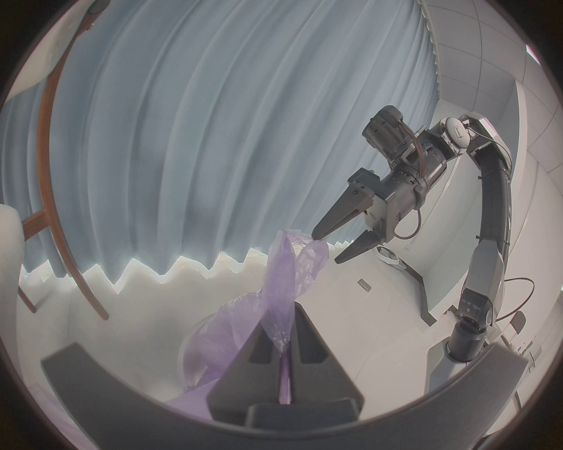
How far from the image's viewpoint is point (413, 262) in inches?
69.08

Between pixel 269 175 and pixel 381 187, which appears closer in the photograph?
pixel 381 187

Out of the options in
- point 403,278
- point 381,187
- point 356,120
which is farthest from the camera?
point 403,278

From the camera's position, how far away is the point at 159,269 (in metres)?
0.467

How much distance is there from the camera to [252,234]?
0.666 m

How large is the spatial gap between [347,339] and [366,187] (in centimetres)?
77.5

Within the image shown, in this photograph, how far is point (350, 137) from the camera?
2.353 feet

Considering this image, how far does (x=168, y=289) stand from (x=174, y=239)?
0.636 feet

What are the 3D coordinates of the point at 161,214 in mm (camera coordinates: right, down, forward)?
(-347, -34, 374)

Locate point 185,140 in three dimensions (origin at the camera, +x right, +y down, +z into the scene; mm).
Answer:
(-263, -237, 345)

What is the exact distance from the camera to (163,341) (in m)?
0.316

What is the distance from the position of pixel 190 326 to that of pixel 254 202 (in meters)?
0.515

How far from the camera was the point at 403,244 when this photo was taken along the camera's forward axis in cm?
187.0

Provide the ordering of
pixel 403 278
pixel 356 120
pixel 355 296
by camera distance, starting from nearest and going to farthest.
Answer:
pixel 356 120 → pixel 355 296 → pixel 403 278

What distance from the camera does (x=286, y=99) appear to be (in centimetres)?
44.5

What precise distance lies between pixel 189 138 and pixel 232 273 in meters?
0.580

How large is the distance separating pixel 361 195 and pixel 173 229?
569 mm

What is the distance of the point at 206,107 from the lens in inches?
13.80

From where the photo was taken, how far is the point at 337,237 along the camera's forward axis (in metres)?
1.381

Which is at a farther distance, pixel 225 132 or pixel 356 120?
pixel 356 120

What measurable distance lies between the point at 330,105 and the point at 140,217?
86.3 centimetres

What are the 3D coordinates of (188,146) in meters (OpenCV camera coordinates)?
(-0.269, -0.235, 0.374)
